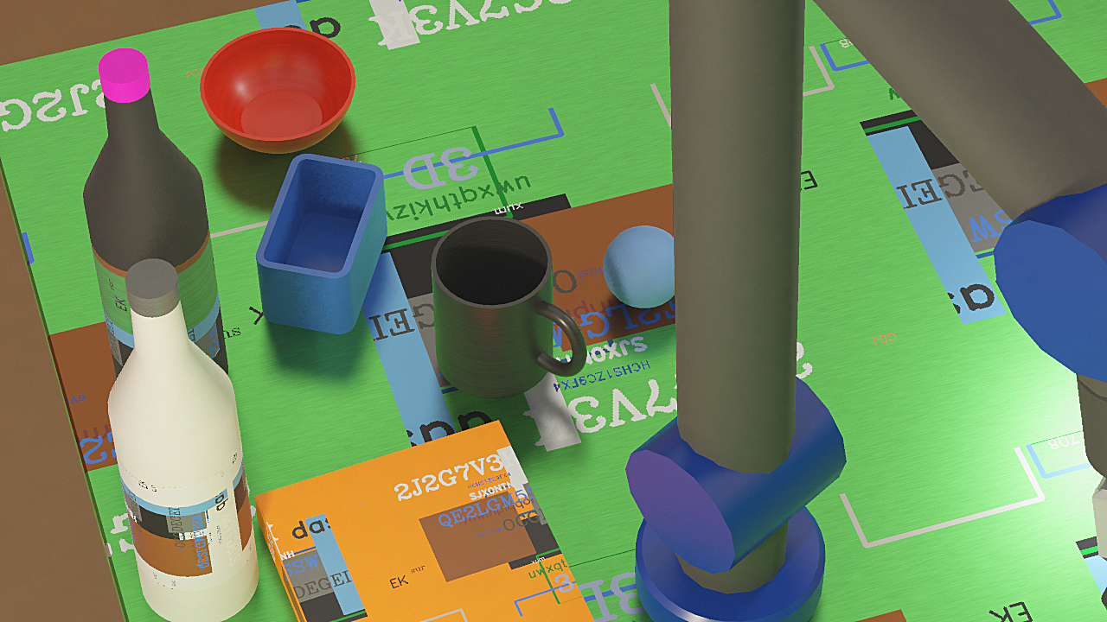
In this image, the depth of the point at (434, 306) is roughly 2.10 m.
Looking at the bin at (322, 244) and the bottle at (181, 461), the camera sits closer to the bottle.
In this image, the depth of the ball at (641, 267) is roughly 2.14 m.
